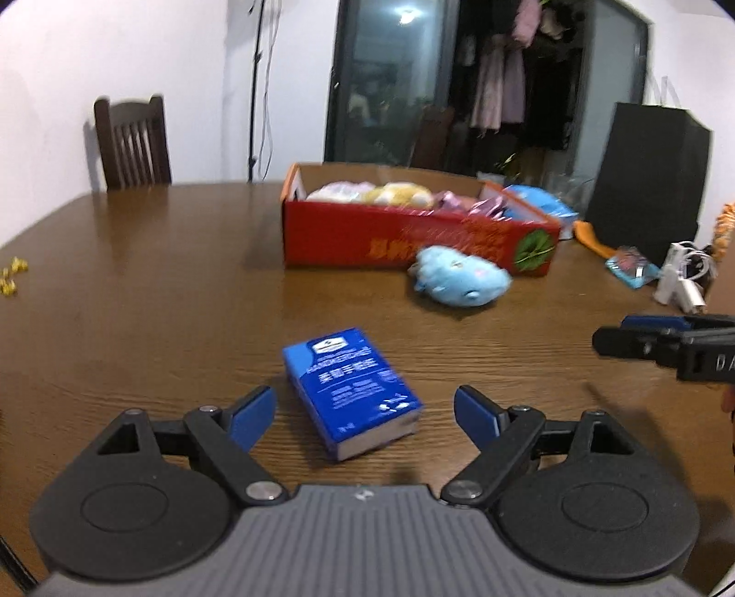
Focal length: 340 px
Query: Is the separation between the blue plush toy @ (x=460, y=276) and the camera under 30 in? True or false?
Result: True
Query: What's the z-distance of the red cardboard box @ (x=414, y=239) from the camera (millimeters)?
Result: Approximately 335 mm
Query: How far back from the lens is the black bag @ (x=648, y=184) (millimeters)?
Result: Approximately 437 mm
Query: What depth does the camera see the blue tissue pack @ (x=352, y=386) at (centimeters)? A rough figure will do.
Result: Approximately 18 cm
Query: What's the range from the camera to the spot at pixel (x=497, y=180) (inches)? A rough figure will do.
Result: Approximately 134 in
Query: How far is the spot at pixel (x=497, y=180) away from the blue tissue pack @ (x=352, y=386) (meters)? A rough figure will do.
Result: Approximately 3.81 m
